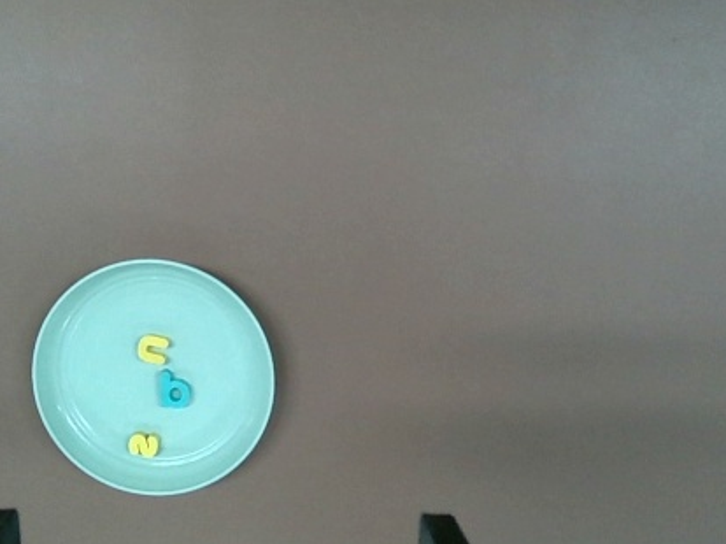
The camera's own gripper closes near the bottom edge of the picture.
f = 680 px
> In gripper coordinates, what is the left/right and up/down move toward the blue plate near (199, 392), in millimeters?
You'd move 46 mm to the left and 80 mm down.
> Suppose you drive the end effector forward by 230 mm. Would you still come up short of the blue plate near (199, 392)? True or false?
True
